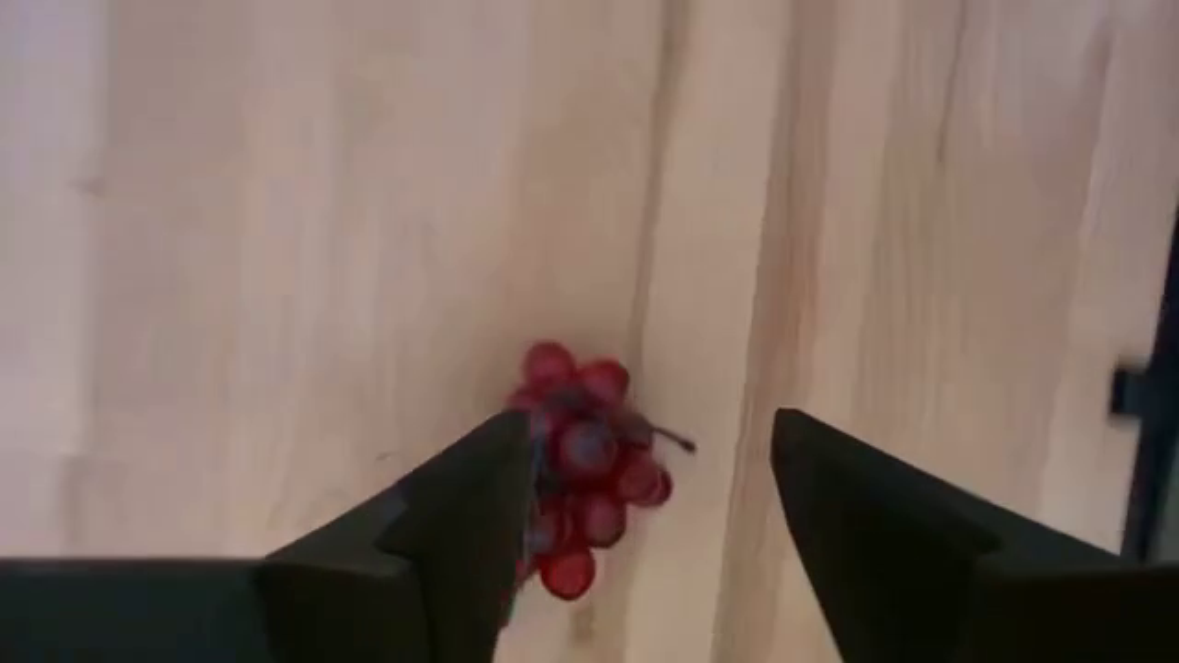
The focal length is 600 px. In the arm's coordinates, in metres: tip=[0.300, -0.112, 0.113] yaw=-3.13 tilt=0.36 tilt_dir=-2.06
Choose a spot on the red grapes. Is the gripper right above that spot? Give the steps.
Red grapes: at (586, 468)
Where the gripper would land: (578, 386)
Offset right in the picture: about 0.001 m
Offset up in the picture: about -0.024 m
Picture right, in the arm's axes = (cos(yaw), sin(yaw)) = (cos(-3.13), sin(-3.13)) = (-1.000, -0.012)
Picture up, in the arm's axes = (-sin(yaw), cos(yaw)) = (0.012, -1.000)
Move = offset right * picture right + offset up * picture up = 0.001 * (-1.000, -0.012) + (-0.024) * (0.012, -1.000) = (-0.001, 0.024) m
New position = tip + move = (0.300, -0.112) + (-0.001, 0.024) = (0.299, -0.088) m
Distance to move = sqrt((-0.001)^2 + 0.024^2) = 0.024 m
Lined up (within 0.02 m)? 0.024 >= 0.02, so no
